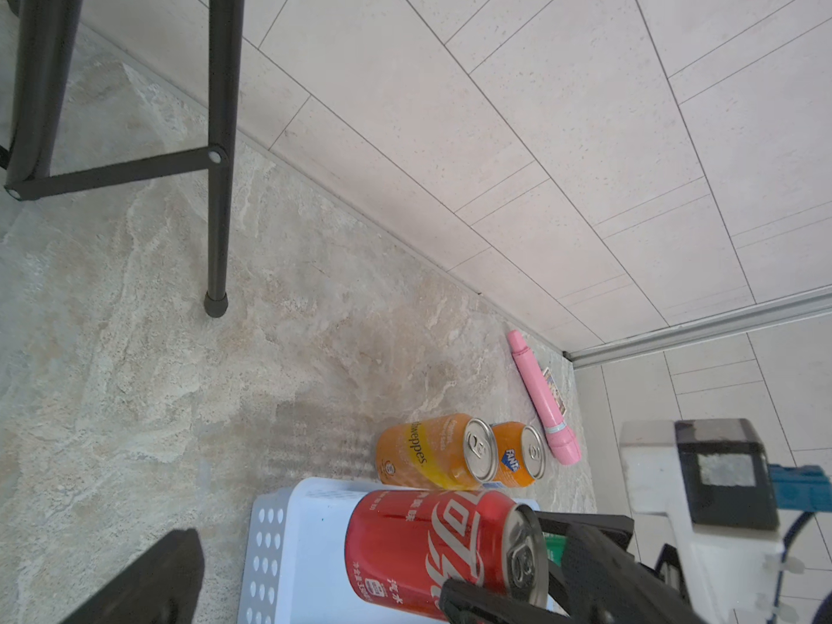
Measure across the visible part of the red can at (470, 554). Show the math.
Actual size ≈ 12.5 cm
Edge pixels: (345, 553), (545, 555)
Size in the image = sqrt((545 - 345)^2 + (555 - 553)^2) = 200 px
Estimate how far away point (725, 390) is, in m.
0.72
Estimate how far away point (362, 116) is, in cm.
41.4
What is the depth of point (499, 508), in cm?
21.4
